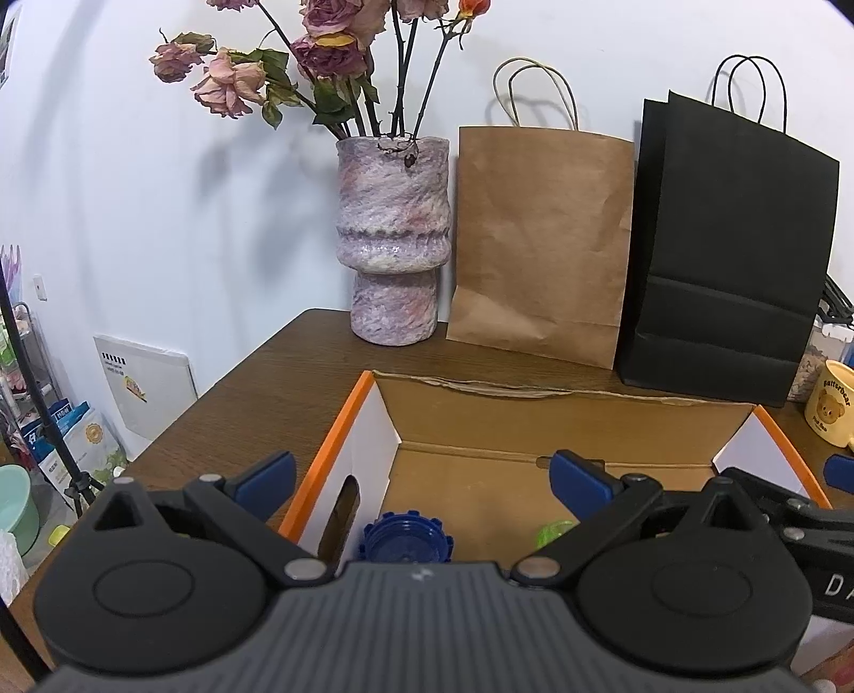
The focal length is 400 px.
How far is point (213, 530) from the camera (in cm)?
7.3
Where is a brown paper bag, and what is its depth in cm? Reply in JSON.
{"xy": [544, 200], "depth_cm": 40.9}
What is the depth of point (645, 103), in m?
0.345
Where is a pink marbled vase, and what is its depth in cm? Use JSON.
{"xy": [395, 210], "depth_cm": 39.2}
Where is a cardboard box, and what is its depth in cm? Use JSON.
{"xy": [460, 453], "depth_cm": 31.3}
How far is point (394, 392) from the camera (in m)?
0.296
